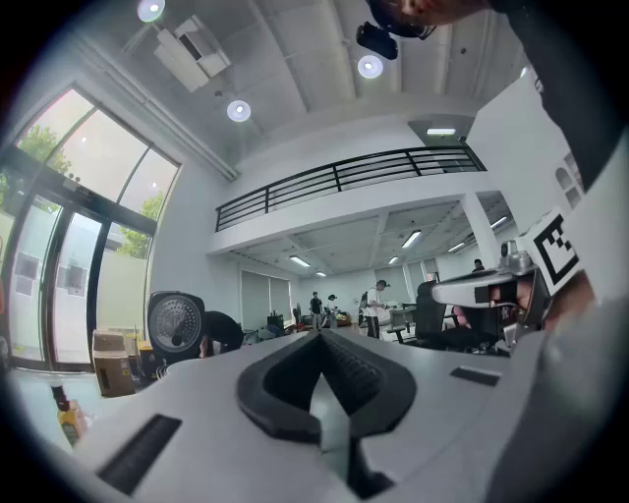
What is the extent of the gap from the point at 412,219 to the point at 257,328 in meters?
5.125

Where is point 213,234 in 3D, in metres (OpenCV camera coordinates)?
(-2.384, -0.466, 3.008)

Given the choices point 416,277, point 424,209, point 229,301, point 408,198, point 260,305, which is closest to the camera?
point 408,198

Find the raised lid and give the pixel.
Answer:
(175,321)

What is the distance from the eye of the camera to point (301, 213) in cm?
240.3

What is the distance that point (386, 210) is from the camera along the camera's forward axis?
2.139 meters

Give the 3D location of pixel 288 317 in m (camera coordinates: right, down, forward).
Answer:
(-1.208, 2.705, 5.954)

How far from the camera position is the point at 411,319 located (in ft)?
12.214

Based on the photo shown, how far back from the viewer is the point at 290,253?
431.5cm

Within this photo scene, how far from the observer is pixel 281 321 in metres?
4.497

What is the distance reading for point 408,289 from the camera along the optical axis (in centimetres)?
603.6

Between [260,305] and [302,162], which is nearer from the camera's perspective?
[302,162]

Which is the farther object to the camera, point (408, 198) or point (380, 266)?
point (380, 266)

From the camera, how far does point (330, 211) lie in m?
2.255

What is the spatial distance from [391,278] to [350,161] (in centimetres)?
552.4

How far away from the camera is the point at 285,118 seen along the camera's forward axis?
10.453 ft

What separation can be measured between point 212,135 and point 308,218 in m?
4.047

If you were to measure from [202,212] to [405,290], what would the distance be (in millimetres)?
7890
